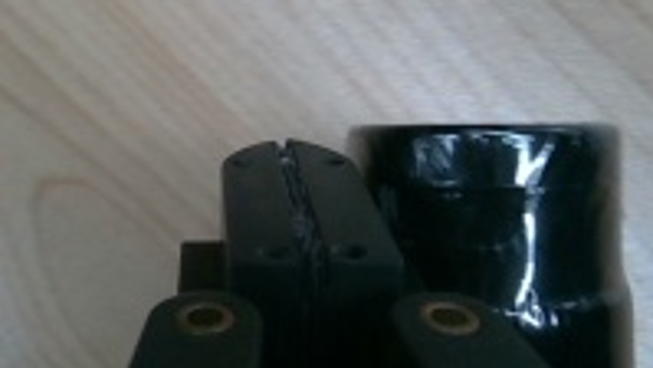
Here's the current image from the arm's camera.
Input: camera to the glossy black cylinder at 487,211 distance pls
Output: Estimated at 0.095 m.
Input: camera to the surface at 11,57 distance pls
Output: Estimated at 0.133 m.
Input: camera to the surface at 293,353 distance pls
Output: Estimated at 0.078 m.
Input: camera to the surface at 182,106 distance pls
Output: Estimated at 0.132 m.
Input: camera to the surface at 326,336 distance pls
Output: Estimated at 0.078 m.
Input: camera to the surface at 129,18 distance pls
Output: Estimated at 0.134 m.
